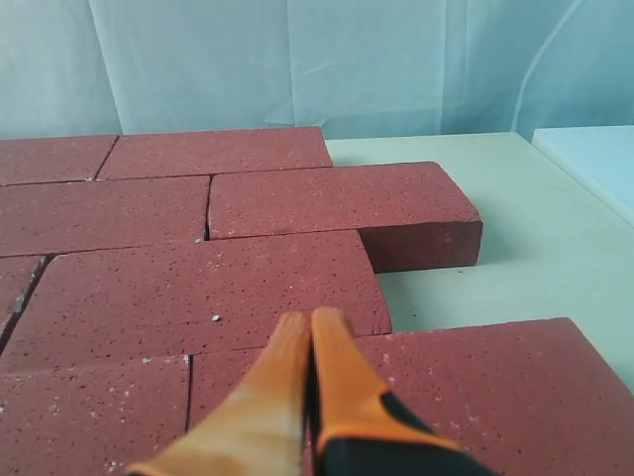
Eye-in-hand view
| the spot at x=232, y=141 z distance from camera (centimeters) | 55.8 |
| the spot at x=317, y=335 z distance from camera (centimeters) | 10.0 |
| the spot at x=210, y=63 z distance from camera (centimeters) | 65.9 |
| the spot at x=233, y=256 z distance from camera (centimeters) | 37.0 |
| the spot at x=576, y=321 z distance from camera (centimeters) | 38.2 |
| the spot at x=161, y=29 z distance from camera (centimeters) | 63.3 |
